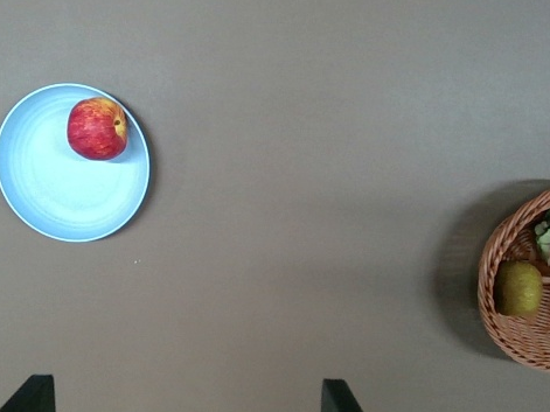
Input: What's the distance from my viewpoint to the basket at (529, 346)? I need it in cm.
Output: 58.3 cm
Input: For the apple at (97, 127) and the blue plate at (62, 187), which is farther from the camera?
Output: the blue plate
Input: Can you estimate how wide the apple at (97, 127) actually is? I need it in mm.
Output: 69 mm
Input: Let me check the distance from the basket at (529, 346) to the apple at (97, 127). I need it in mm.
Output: 607 mm
